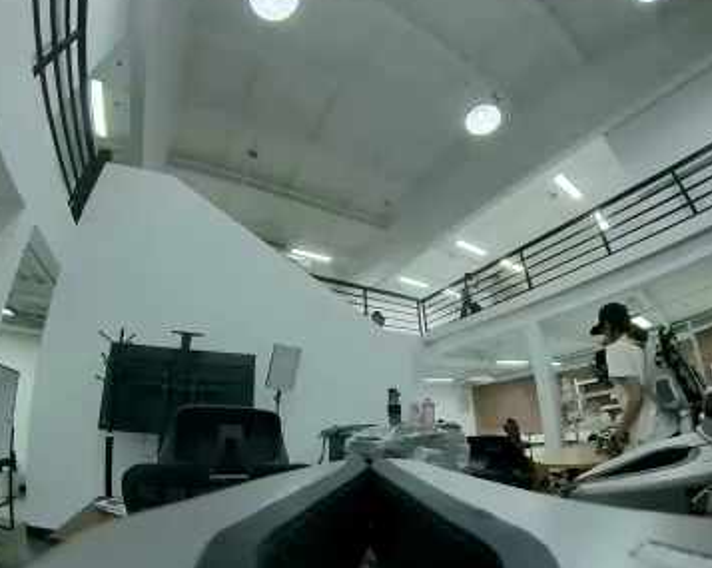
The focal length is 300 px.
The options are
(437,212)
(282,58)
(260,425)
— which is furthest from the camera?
(437,212)

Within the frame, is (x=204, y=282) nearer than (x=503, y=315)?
Yes

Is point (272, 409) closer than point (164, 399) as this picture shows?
No

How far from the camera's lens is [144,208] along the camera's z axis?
2715mm

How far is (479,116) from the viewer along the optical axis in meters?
3.853

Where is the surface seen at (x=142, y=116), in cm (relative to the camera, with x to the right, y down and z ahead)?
(-302.9, -244.0, 355.7)

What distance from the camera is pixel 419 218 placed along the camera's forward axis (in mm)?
7253

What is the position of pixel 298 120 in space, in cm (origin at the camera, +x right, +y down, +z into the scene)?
(-108.2, -305.9, 527.7)

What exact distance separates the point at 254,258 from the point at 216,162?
160.90 inches

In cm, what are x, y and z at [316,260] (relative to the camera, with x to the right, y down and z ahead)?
(-117.8, -71.7, 885.1)

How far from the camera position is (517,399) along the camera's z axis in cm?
724.1

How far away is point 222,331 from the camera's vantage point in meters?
2.649

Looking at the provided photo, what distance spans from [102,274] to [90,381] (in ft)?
3.134

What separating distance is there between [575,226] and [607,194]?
8.890 feet

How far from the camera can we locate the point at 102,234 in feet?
7.860

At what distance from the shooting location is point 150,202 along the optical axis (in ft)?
9.085

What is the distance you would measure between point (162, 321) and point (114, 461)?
1212 mm

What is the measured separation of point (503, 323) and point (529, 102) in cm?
407.1

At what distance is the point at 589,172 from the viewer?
216.51 inches

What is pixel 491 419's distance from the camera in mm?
7454

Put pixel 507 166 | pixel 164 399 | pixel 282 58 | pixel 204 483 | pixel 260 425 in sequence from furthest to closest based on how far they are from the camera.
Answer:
pixel 507 166 > pixel 282 58 > pixel 164 399 > pixel 260 425 > pixel 204 483

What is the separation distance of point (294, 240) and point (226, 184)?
2444 millimetres

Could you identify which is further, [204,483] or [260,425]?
[260,425]
